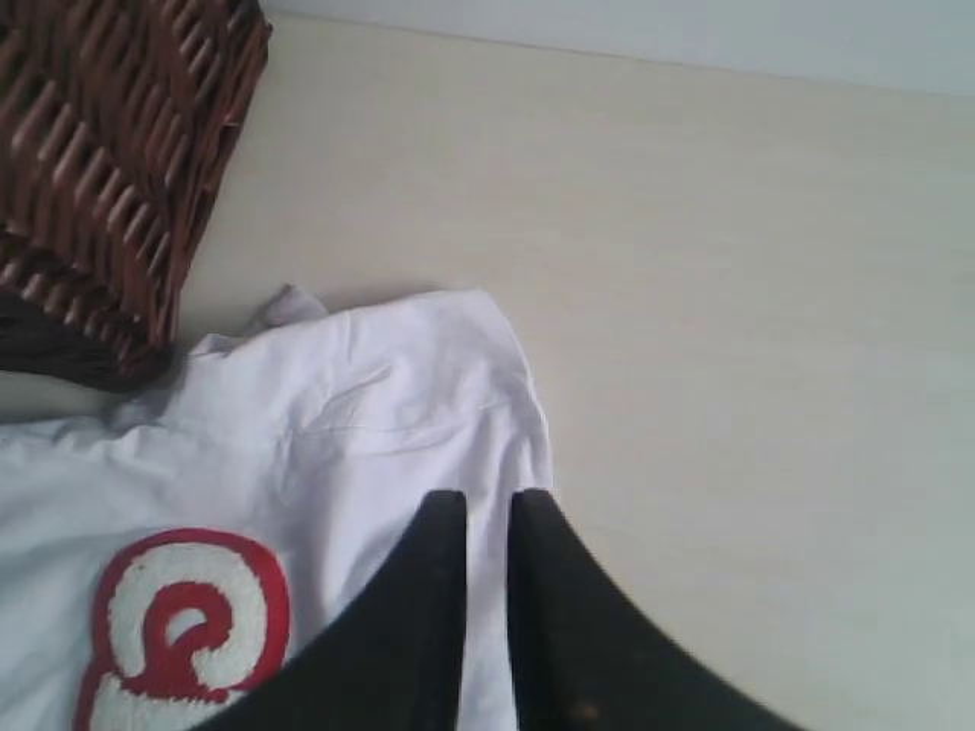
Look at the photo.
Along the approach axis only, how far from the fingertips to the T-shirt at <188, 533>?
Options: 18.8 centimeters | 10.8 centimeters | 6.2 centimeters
18.8 centimeters
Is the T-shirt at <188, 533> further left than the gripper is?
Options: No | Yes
Yes
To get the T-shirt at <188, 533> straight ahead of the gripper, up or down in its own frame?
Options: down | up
down
